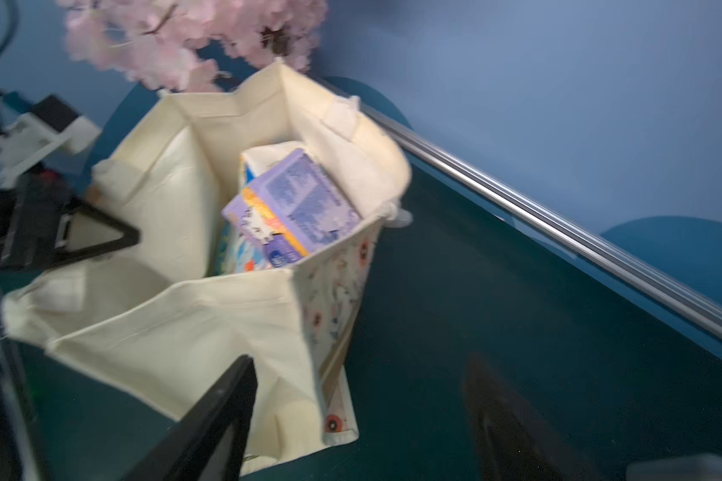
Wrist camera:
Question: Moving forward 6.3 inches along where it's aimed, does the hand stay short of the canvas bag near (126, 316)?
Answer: No.

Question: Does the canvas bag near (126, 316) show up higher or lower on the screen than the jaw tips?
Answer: Higher.

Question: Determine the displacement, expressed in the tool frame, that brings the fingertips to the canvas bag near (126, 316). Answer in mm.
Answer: 152 to the left, then 49 down, then 77 forward

